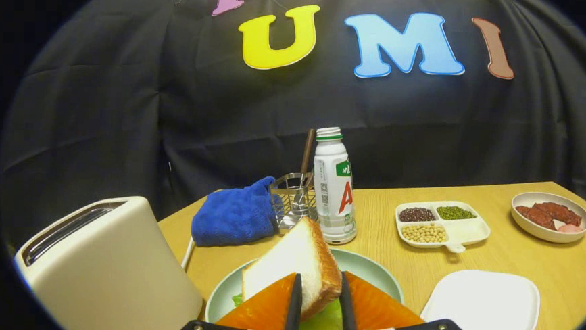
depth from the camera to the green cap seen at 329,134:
30.8 centimetres
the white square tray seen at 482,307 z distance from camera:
11.1 centimetres
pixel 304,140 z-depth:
68.0 centimetres
